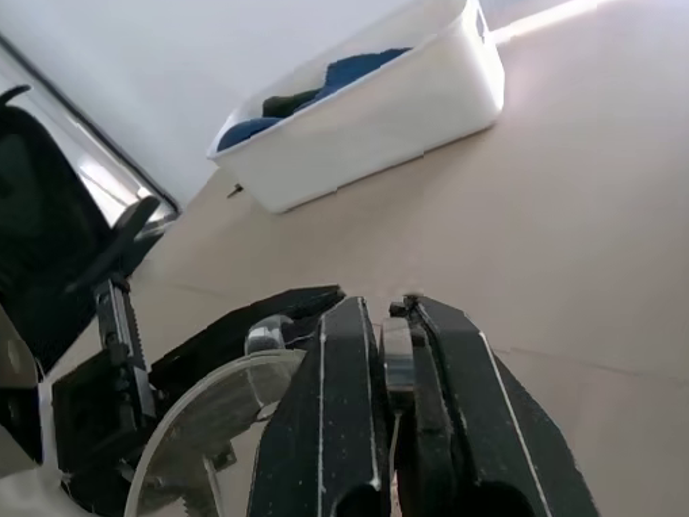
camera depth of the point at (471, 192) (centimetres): 37.2
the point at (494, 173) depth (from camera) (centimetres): 37.1
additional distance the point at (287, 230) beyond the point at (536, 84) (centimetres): 8.6
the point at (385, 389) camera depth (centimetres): 6.9
